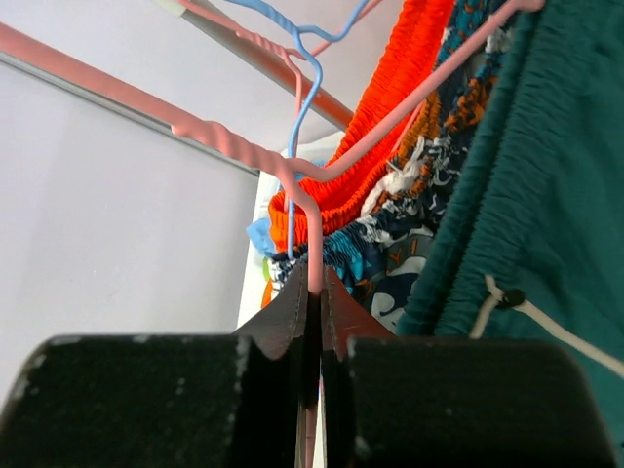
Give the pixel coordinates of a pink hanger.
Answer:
(245, 146)

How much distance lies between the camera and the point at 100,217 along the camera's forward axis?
29.62 inches

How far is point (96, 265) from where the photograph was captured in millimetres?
734

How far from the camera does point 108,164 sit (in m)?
0.774

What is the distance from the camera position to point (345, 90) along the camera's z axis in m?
0.698

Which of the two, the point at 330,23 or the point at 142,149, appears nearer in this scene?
the point at 330,23

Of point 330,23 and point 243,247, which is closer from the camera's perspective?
point 330,23

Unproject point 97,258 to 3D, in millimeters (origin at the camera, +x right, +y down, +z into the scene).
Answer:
(-452, 85, 738)

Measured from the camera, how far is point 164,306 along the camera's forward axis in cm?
82.0

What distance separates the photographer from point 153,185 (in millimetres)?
838

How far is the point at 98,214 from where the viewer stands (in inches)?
29.53

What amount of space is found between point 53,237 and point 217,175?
388 mm

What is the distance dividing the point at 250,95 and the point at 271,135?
0.154 meters

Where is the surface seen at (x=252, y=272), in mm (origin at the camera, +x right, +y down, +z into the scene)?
(-180, 136, 936)

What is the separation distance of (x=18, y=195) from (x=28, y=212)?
0.107ft

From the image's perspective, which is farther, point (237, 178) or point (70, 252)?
point (237, 178)

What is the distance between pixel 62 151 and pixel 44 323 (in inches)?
12.68

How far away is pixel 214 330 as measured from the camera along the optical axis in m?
0.898
